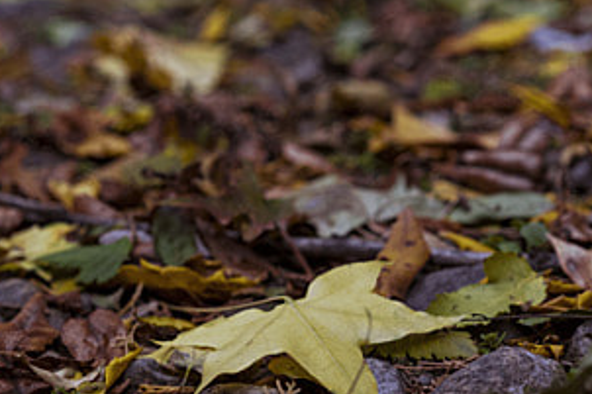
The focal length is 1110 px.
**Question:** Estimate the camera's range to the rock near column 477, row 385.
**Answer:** The depth is 32.0cm.

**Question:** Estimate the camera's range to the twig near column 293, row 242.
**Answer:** The depth is 40.1cm.

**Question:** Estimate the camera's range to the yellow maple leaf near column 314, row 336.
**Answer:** The depth is 32.7cm.

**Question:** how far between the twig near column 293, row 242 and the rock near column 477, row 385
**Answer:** Estimated: 10.7cm.

